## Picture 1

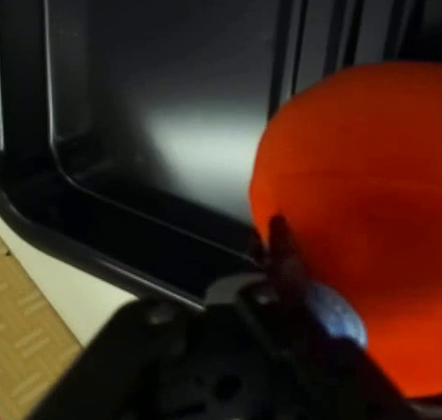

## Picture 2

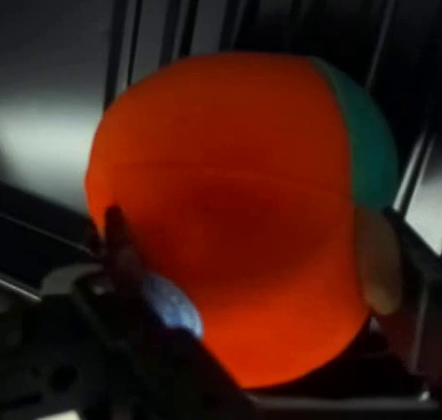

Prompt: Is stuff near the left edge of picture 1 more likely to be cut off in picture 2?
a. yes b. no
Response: a.

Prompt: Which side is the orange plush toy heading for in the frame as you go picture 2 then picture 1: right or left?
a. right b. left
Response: a.

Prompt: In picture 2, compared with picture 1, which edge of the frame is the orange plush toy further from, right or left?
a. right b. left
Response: a.

